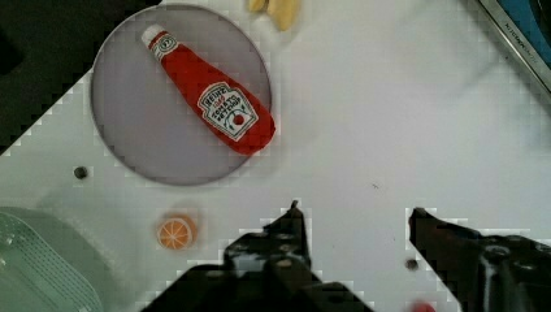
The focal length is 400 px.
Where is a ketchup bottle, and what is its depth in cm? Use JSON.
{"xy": [211, 108], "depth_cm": 50.8}
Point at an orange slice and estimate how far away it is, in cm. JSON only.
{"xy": [176, 232], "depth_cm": 54.8}
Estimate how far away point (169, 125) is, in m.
0.58
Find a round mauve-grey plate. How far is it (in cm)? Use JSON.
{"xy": [124, 130], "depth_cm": 57.6}
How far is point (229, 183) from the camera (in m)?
0.57
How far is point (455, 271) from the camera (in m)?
0.14
